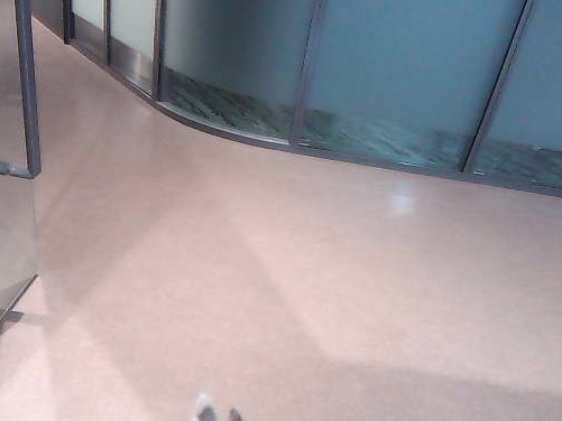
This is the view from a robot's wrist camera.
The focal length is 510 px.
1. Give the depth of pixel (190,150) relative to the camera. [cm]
approximately 241.0 cm
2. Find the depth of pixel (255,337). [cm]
approximately 136.8 cm
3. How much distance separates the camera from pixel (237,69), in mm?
approximately 2501 mm
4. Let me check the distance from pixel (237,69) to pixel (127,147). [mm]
approximately 655 mm
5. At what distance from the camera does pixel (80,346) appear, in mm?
approximately 1238 mm
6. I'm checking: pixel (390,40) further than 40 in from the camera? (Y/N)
Y
